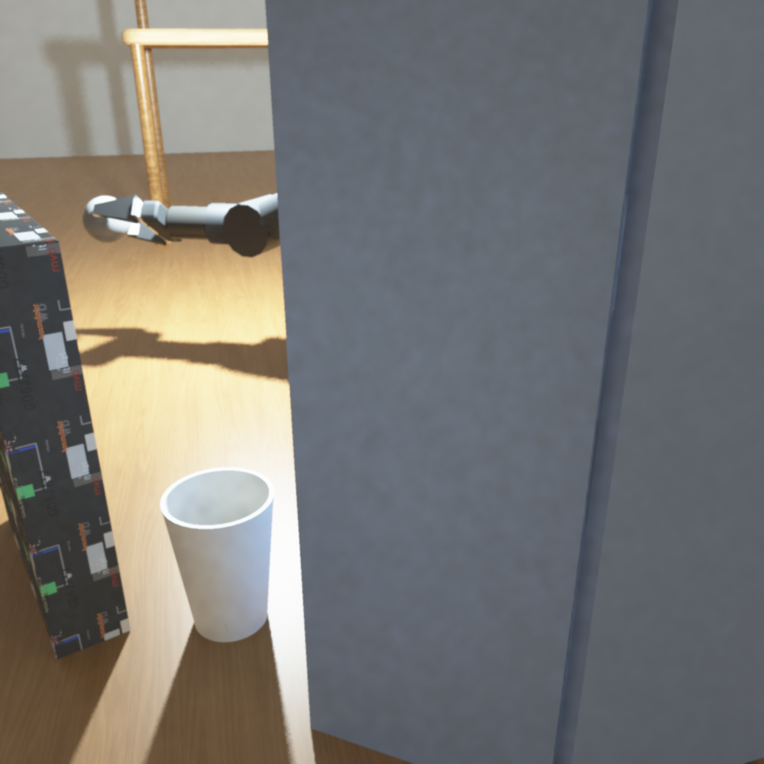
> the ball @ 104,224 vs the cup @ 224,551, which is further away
the ball
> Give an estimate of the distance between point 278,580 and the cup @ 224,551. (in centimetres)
about 11.9 cm
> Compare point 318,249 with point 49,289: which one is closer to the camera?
point 318,249
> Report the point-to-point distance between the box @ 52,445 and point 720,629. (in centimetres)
about 40.9 cm
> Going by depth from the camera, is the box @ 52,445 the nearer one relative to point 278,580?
yes
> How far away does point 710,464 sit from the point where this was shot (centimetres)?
about 33.4 cm
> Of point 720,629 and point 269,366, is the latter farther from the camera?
yes
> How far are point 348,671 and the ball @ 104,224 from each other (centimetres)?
about 78.0 cm
